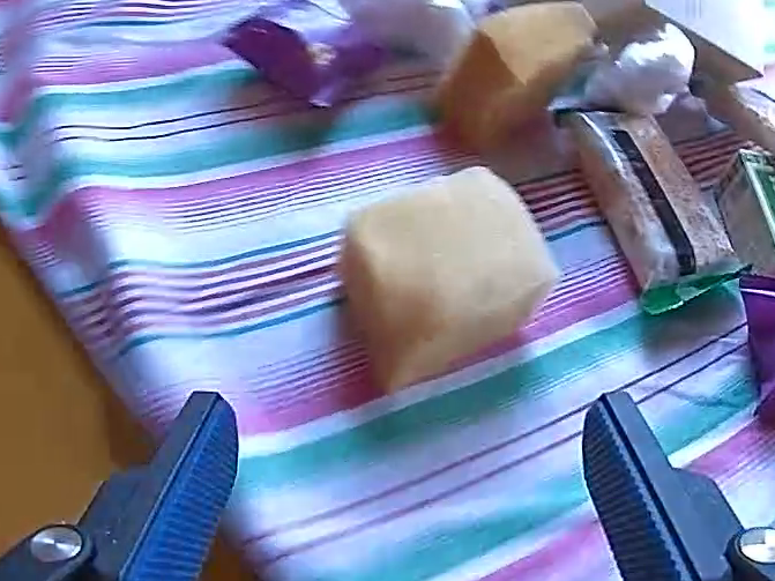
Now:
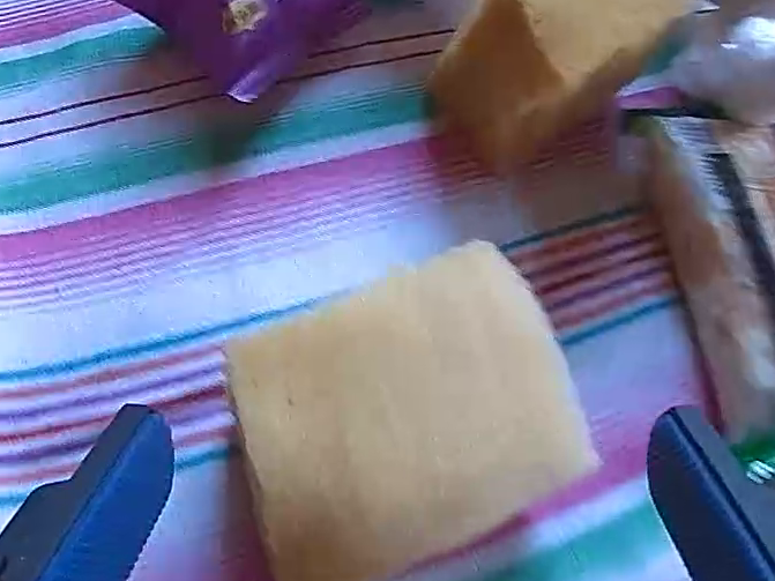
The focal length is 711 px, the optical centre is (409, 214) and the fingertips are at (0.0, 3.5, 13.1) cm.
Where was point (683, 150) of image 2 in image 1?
[595, 130]
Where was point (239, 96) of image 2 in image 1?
[319, 103]
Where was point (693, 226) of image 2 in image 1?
[605, 173]
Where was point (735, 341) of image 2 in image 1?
[639, 233]
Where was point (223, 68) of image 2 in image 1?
[307, 87]
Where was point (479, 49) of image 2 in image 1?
[467, 69]
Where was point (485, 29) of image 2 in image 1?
[470, 57]
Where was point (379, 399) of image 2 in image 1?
[442, 243]
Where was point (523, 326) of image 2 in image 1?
[515, 210]
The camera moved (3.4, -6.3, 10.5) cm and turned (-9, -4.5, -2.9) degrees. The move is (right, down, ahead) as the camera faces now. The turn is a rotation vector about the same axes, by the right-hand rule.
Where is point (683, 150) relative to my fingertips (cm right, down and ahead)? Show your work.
Match in image 1: (595, 130)
Lens distortion: significant, but it mostly cancels in the depth
With the camera's turn undone = (595, 130) rotated by (9, 4.5, 2.9) degrees = (670, 22)
Disparity in y = 22 - 150 = -128 px
Pixels from centre = 22 - 214 = -192 px
Depth = (focal length * move down - pixels from centre * move ahead) / disparity = (711 * (-6.3) - (-192) * 10.5) / (-128) = (-4479.3 - (-2016)) / (-128) = -2463.3 / (-128) = 19.2 cm
Right of the camera ~ 7.8 cm
Down from the camera ~ -1.8 cm
Offset = (right, down, depth) - fingertips = (7.8, -1.8, 19.2) - (0.0, 3.5, 13.1) = (7.8, -5.3, 6.1) cm
Between the fingers? no
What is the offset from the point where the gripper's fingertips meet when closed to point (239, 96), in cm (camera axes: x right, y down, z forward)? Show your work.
Match in image 1: (319, 103)
Lens distortion: small
With the camera's turn undone = (319, 103) rotated by (9, 4.5, 2.9) degrees = (382, -17)
Disparity in x = 382 - 239 = 143 px
Pixels from centre = 382 - 409 = -27 px
Depth = (focal length * move right - pixels from centre * move ahead) / disparity = (711 * 3.4 - (-27) * 10.5) / 143 = (2417.4 - (-283.5)) / 143 = 2700.9 / 143 = 18.9 cm
Right of the camera ~ -4.7 cm
Down from the camera ~ -3.2 cm
Offset = (right, down, depth) - fingertips = (-4.7, -3.2, 18.9) - (0.0, 3.5, 13.1) = (-4.7, -6.7, 5.8) cm
Between the fingers? no
